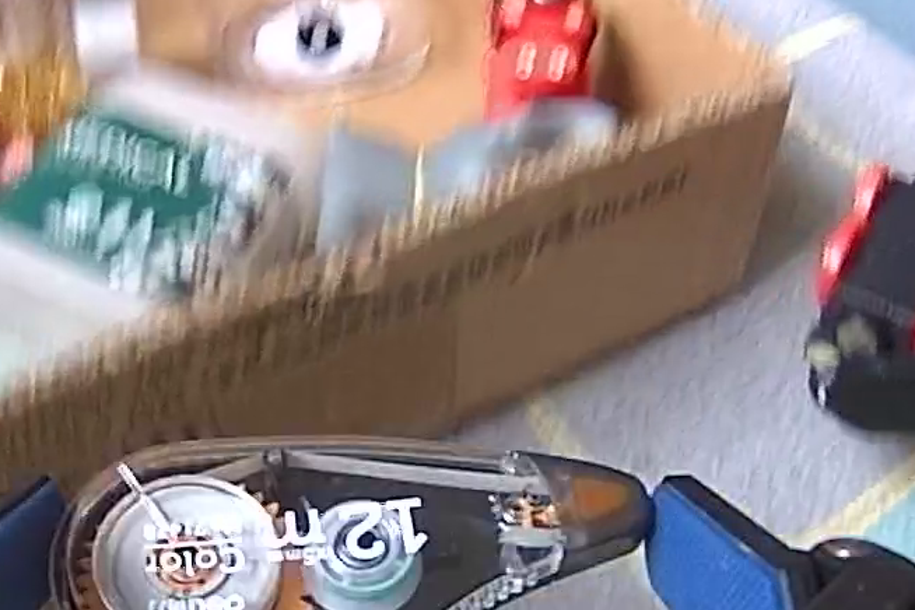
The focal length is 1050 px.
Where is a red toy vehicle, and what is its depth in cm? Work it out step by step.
Position in the image: (537, 20)
Endpoints: (490, 39), (592, 50)
Span in pixels = √((592 − 490)² + (50 − 39)²) = 103 px
Actual span ≈ 2.7 cm
Distance from the camera = focal length × actual span ÷ span in pixels = 1050 × 2.7 ÷ 103 = 27.5 cm
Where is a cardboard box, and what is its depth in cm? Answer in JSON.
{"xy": [467, 304], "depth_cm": 22.5}
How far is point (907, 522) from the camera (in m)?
0.23
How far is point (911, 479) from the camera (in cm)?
24.4
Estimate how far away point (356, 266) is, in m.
0.20
